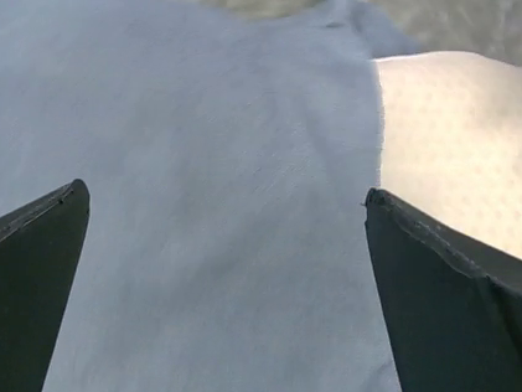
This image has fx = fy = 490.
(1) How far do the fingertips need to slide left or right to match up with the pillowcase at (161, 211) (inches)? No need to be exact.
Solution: 2 inches to the left
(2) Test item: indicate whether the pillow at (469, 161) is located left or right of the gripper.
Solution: right
